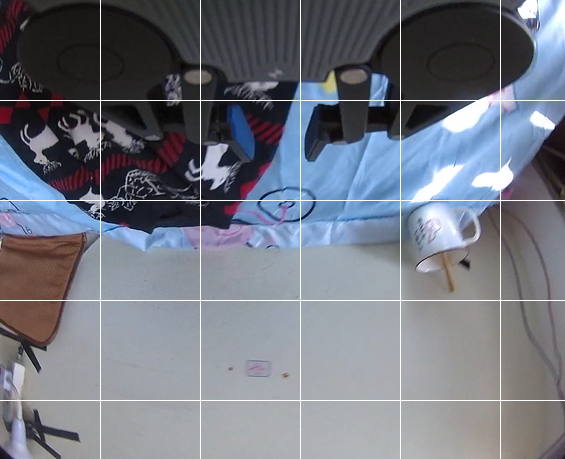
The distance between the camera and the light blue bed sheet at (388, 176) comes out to thirteen inches.
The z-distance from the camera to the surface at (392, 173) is thirteen inches.
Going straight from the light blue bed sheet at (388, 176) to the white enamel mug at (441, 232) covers five inches.
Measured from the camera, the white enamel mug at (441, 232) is fourteen inches away.
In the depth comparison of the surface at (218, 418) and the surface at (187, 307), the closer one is the surface at (218, 418).
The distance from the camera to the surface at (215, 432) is eleven inches.
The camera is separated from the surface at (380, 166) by twelve inches.
